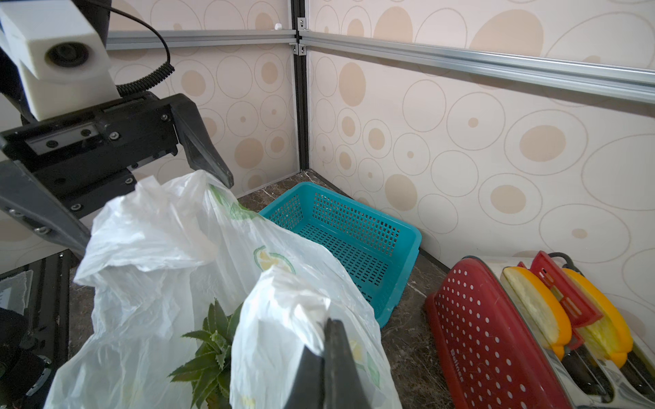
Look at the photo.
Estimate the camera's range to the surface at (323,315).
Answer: around 8.6 cm
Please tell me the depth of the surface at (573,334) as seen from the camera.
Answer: around 25.6 cm
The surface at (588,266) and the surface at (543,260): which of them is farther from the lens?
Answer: the surface at (588,266)
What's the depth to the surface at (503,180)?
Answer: around 44.8 cm
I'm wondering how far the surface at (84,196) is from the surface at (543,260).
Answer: around 50.0 cm
